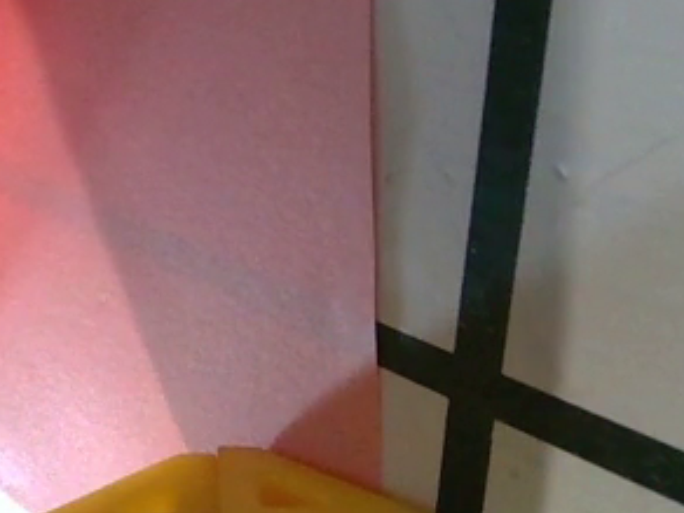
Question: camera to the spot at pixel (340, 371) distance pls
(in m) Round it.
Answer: 0.08 metres.

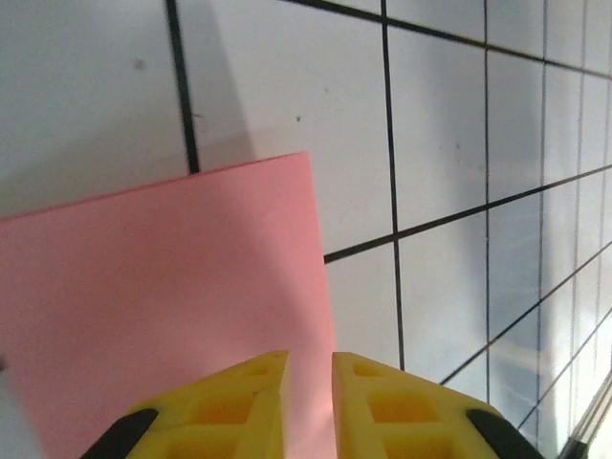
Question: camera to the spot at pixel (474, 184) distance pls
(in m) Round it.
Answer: 0.24 metres.

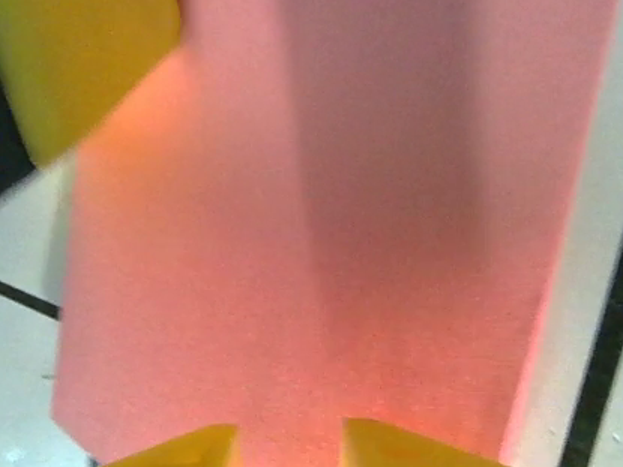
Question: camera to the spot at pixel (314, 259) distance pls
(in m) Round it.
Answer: 0.11 metres.

